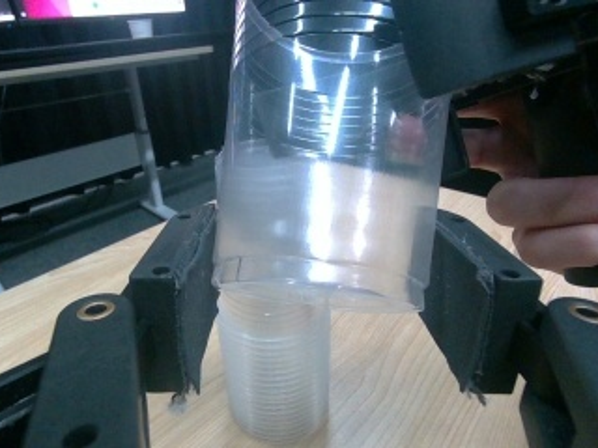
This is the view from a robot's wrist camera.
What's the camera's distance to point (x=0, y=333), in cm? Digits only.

35.2

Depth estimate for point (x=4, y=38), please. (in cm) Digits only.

142.7

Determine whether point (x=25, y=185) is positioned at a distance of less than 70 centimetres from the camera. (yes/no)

No.

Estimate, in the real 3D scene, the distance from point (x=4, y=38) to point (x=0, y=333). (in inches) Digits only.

61.4

